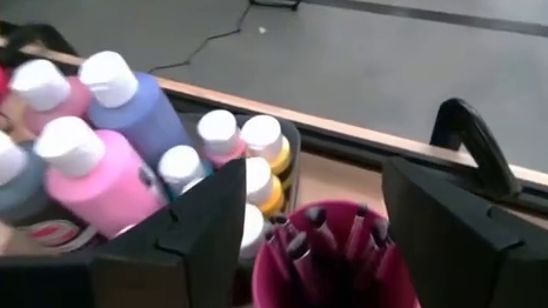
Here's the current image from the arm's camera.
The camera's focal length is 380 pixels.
After a horizontal flip of the picture, would the red cup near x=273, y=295 sit further to the left or right than the white cap near x=106, y=74?
Answer:
Left
With y measured downward from the top of the image, whose center has the higher y number, the white cap near x=106, y=74 or the red cup?
Answer:
The red cup
To push the white cap near x=106, y=74 toward the red cup, which side of the white cap near x=106, y=74 does my hand go on, left or right, from the camera's view?
Answer:
Left
